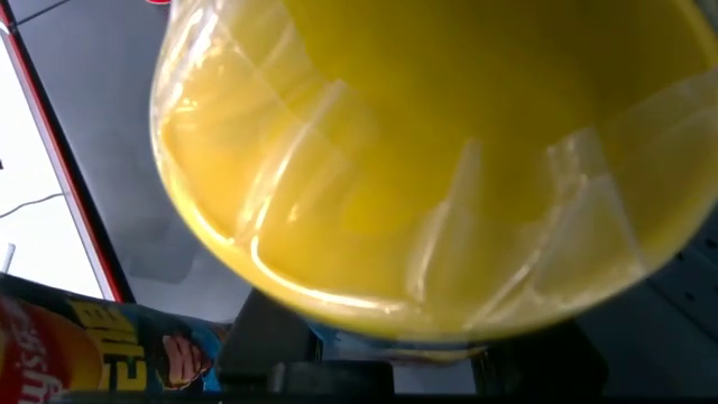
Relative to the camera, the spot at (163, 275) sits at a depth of twenty-seven centimetres.
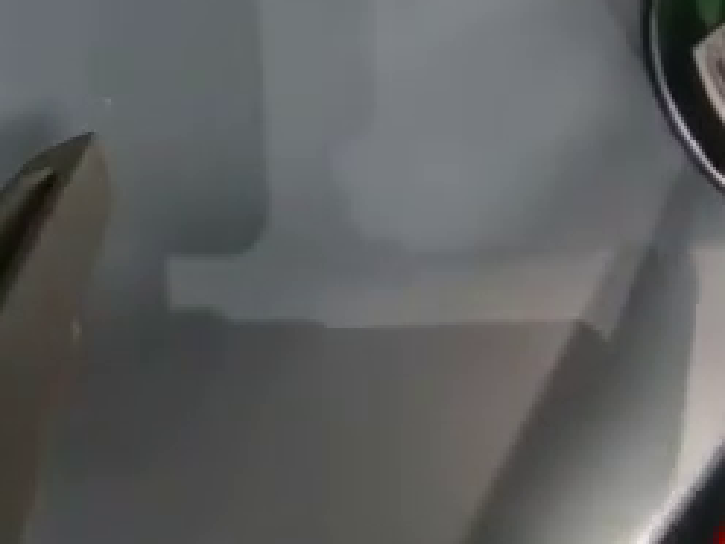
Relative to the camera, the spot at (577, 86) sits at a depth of fifteen centimetres.
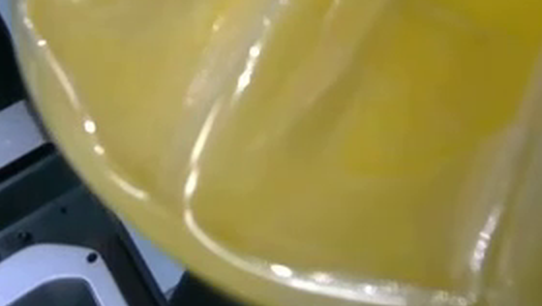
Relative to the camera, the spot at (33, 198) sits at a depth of fifty-two centimetres.
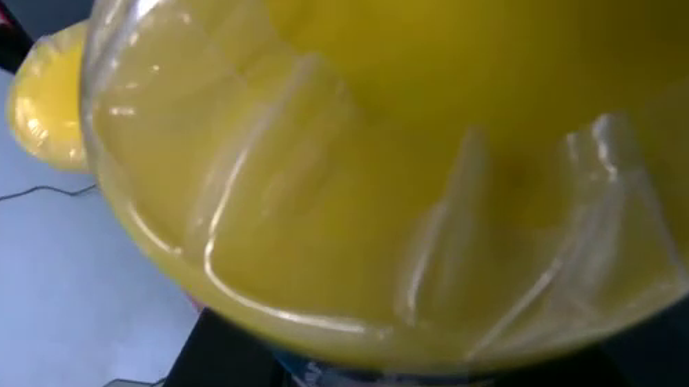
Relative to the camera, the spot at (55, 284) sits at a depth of one hundred thirty-two centimetres.
